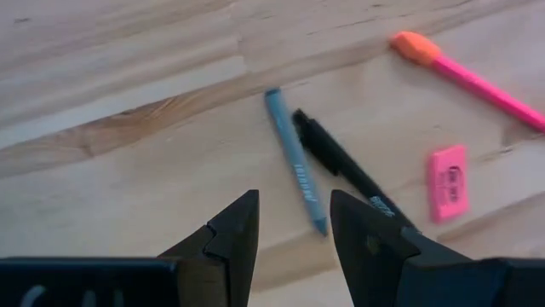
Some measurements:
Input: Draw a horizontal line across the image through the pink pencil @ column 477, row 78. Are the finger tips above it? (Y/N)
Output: N
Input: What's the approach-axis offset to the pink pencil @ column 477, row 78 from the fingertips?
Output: 6.6 centimetres
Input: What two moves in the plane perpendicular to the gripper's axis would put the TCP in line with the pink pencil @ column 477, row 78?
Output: right 10.6 centimetres and up 4.3 centimetres
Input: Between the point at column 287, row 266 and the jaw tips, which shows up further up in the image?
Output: the jaw tips
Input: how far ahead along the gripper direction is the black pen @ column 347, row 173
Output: 4.5 centimetres
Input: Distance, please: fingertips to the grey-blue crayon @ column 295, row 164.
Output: 4.1 centimetres
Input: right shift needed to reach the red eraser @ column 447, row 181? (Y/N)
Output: Y
